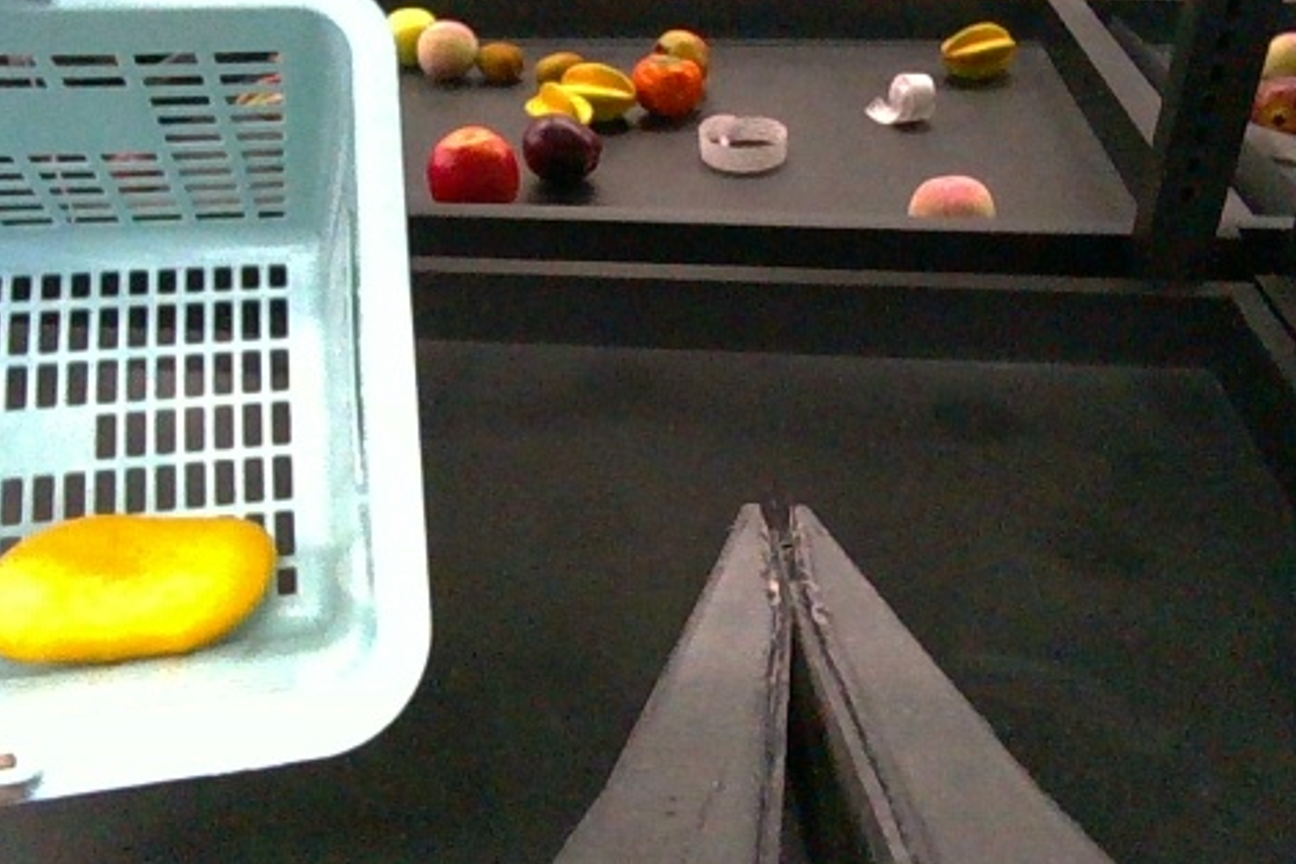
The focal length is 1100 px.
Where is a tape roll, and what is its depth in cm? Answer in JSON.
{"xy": [741, 138], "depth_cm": 124.0}
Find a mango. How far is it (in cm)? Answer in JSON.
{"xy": [122, 590], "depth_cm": 45.0}
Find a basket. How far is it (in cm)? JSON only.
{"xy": [372, 301], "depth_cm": 38.3}
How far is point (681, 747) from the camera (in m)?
0.068
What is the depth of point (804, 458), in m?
0.780
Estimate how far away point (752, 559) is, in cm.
8.9
